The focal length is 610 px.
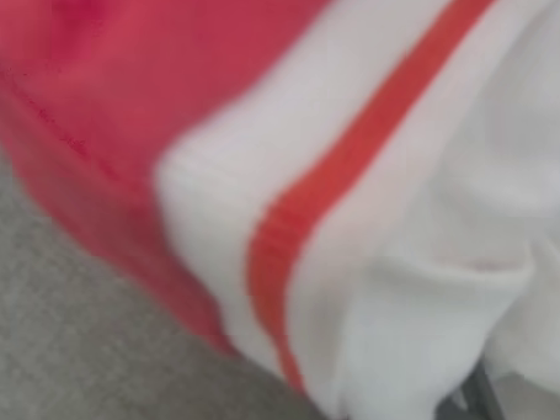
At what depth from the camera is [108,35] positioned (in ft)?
0.29

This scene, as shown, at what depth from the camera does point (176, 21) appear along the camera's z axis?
88 millimetres

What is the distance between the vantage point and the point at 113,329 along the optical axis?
0.315ft

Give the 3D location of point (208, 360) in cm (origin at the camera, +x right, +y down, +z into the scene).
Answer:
(-1.0, 2.3, 9.6)

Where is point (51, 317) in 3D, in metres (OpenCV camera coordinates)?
(-0.033, 0.016, 0.096)

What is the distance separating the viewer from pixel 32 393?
9.7 centimetres

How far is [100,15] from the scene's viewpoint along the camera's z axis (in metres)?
0.09

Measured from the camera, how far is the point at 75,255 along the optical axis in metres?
0.10

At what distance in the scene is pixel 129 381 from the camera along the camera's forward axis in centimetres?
9.6

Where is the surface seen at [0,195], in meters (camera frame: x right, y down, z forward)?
(-0.039, -0.002, 0.097)

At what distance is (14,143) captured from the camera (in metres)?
0.09

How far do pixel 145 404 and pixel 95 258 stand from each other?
0.076 ft

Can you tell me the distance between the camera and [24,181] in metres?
0.10
